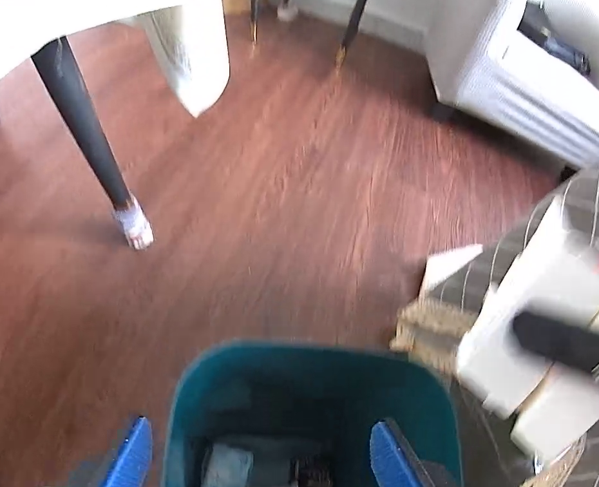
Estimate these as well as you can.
> need distance the spot at pixel <96, 257> to the spot at pixel <411, 184>
Answer in meters. Return JSON.
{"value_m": 0.686}
> Estimate the camera's range to the spot at pixel <438, 75>. Answer in meters. Return JSON.
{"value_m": 1.042}
> Tell me if the spot at pixel <411, 184> is beyond 0.6 metres from the camera. Return JSON.
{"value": true}
